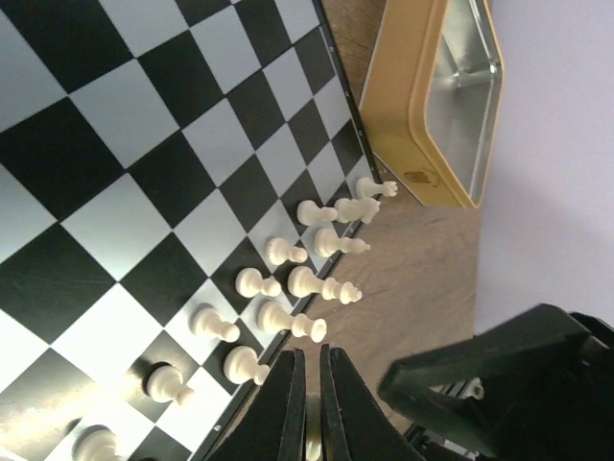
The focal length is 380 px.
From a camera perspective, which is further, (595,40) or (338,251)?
(595,40)

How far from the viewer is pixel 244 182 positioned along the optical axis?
0.199 m

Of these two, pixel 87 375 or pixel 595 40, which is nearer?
pixel 87 375

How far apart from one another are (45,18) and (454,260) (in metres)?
0.516

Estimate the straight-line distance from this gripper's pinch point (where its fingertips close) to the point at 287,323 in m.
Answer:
0.117

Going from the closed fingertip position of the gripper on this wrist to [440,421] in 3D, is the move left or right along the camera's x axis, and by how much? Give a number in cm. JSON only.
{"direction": "right", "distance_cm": 4.6}

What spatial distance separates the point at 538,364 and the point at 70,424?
0.177 metres

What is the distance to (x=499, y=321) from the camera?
66.7 centimetres

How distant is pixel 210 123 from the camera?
0.180 metres

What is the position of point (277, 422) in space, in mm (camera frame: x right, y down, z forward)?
(-5, 31, 61)

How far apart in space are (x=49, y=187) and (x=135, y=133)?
0.127ft

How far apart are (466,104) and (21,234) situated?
1.517 ft

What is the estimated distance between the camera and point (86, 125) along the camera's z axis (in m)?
0.138

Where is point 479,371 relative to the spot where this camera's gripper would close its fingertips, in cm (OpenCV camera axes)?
(5.6, 1.2, 3.1)

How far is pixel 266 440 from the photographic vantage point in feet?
0.184

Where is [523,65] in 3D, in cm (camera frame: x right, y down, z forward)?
(33.8, -26.7, 59.2)

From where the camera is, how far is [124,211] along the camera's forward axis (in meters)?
0.151

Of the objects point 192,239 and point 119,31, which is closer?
point 119,31

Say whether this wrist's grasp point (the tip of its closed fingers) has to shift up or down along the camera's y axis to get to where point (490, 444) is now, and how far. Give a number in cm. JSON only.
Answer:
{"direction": "down", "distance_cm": 4.9}

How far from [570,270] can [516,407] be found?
55.6 centimetres

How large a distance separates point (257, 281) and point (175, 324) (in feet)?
0.152

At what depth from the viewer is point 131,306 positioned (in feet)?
0.517

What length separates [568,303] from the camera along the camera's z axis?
0.596m

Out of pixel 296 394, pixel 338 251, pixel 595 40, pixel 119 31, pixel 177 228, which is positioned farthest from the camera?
pixel 595 40

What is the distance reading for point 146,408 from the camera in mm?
167

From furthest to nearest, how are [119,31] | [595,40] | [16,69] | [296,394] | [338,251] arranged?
[595,40], [338,251], [119,31], [16,69], [296,394]

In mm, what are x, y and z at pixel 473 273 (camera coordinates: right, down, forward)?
(267, 65, 616)
